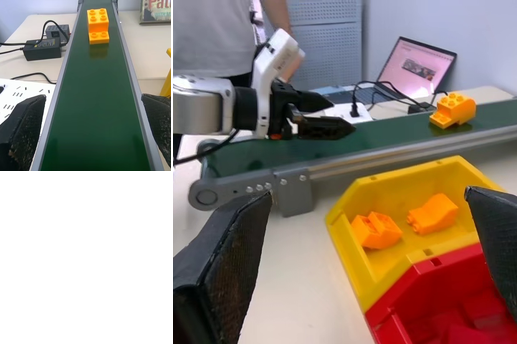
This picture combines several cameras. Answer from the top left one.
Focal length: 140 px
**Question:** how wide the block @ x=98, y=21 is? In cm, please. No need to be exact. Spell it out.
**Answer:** three centimetres

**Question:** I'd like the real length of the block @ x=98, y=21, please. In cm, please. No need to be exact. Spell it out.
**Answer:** six centimetres

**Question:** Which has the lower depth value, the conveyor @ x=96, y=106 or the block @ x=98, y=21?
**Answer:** the conveyor

